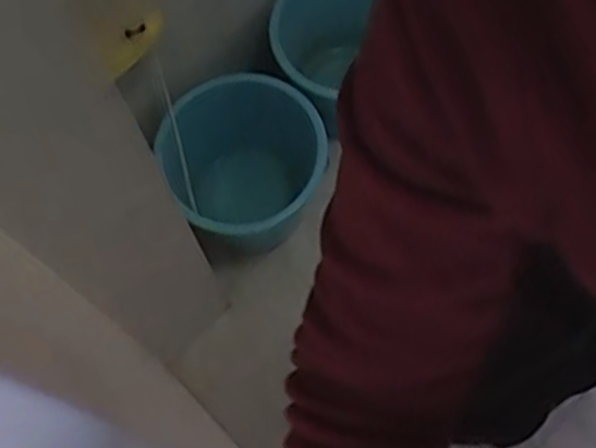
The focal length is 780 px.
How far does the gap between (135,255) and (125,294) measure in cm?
6.8

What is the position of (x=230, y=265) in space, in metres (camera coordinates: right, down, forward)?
(-0.128, 0.078, 1.482)

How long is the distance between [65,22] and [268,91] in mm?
592

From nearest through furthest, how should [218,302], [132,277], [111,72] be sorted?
[111,72], [132,277], [218,302]

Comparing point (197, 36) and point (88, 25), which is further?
point (197, 36)

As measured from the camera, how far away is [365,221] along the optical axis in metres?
0.368

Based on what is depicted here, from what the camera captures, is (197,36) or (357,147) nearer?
(357,147)

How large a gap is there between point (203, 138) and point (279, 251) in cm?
26.8

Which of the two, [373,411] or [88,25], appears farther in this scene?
[88,25]

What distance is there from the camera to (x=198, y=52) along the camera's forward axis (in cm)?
140.8

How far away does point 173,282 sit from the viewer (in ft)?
4.546

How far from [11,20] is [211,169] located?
0.749m

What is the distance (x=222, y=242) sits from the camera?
144.5cm

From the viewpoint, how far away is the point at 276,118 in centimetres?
154.7

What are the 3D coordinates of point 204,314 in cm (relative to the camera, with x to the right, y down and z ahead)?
(-17.6, 17.0, 146.9)

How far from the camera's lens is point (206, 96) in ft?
4.849

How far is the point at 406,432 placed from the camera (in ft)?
1.288

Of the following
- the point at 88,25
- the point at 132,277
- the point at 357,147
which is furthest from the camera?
the point at 132,277

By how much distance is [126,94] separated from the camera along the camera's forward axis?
126.9cm

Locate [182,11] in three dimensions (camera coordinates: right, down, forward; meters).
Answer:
(-0.190, -0.349, 1.281)

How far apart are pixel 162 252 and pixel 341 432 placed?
3.310 feet

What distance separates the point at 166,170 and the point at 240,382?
1.432 ft

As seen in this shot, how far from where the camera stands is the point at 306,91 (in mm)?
1571
